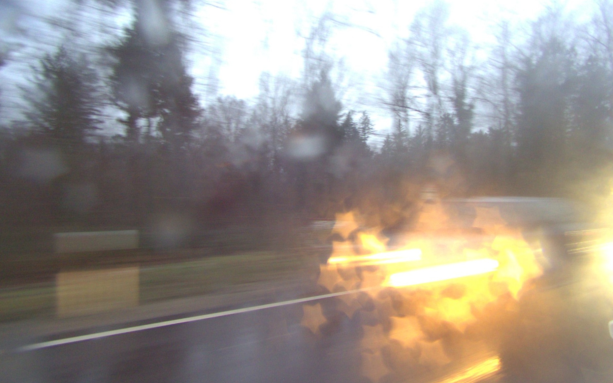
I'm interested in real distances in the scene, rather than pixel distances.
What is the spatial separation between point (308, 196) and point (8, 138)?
2360 cm

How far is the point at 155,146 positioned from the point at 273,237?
12.7 metres

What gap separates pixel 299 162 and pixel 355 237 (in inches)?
446

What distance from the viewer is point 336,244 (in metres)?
12.8

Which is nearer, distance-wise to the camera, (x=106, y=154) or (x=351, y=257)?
(x=351, y=257)

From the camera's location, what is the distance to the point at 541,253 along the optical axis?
4.77 metres

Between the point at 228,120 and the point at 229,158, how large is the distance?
1760mm

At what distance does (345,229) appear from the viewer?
21663 millimetres

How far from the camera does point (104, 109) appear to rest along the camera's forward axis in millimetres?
18929

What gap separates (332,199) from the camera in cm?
4636

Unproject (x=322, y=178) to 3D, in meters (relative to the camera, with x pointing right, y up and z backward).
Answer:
(1.92, 1.47, -39.44)

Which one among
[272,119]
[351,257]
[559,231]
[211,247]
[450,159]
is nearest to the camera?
[559,231]

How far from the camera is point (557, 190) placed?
2411 centimetres

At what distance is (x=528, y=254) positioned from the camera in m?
4.60

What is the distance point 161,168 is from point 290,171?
9130mm

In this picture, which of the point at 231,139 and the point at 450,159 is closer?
the point at 231,139

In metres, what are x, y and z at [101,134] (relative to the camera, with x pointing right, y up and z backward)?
(-11.75, 3.14, -18.72)

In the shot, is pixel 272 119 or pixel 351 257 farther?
pixel 272 119

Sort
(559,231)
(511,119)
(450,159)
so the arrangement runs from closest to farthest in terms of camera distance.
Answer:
(559,231) < (511,119) < (450,159)

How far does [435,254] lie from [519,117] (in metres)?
21.8

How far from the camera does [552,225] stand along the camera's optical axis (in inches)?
199

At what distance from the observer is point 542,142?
66.8 ft

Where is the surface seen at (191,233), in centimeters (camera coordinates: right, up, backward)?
(-345, -119, -973)
